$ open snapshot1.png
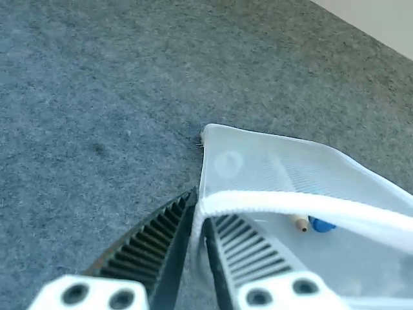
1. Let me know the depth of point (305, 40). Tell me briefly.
It's roughly 15.0 inches from the lens.
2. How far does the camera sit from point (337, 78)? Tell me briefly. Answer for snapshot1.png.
14.2 inches from the camera.
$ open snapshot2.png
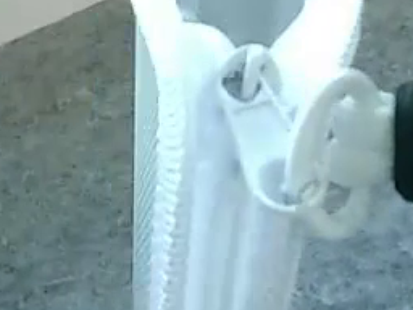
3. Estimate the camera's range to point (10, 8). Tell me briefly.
20.3 inches from the camera.
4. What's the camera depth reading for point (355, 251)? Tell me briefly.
I'd estimate 13.8 inches.
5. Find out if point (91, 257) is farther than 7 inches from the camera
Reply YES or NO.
YES.
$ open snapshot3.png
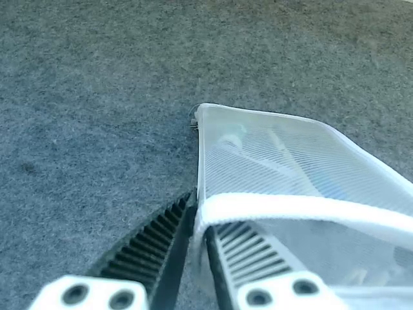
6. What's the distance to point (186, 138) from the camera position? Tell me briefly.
About 11.2 inches from the camera.
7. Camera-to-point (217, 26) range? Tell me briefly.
Approximately 13.6 inches.
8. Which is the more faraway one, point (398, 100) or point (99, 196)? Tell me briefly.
Point (398, 100), by depth.
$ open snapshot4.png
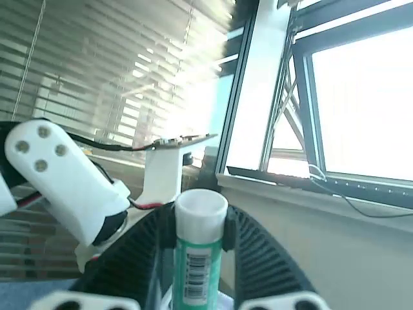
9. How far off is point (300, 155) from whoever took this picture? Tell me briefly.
Around 51.2 inches.
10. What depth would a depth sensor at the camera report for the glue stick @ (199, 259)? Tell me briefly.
That's 4.6 inches.
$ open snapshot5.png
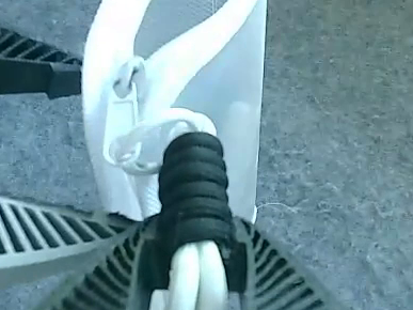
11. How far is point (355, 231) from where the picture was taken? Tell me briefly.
Looks like 13.1 inches.
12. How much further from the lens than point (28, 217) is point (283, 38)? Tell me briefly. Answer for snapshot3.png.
Point (283, 38) is farther by 3.9 inches.
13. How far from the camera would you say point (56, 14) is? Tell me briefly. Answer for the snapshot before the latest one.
Close to 22.9 inches.
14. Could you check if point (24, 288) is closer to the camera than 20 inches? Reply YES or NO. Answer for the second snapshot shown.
YES.
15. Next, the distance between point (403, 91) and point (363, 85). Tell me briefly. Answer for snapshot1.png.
Best guess: 2.2 inches.
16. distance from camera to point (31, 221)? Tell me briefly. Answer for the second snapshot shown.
Close to 15.5 inches.
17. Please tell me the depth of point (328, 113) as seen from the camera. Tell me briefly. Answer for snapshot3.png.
Approximately 12.1 inches.
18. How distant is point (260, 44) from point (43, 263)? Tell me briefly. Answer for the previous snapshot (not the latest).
I'd say 31.4 inches.
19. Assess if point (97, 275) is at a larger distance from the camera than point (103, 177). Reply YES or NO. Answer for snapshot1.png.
NO.
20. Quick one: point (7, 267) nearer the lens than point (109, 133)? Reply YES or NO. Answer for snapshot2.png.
YES.
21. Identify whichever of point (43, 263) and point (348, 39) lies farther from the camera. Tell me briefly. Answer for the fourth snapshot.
Point (348, 39) is the more distant one.
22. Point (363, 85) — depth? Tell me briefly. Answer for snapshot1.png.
It's 14.3 inches away.
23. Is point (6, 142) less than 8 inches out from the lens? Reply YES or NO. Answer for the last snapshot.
NO.
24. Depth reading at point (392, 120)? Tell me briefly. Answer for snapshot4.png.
Roughly 31.6 inches.
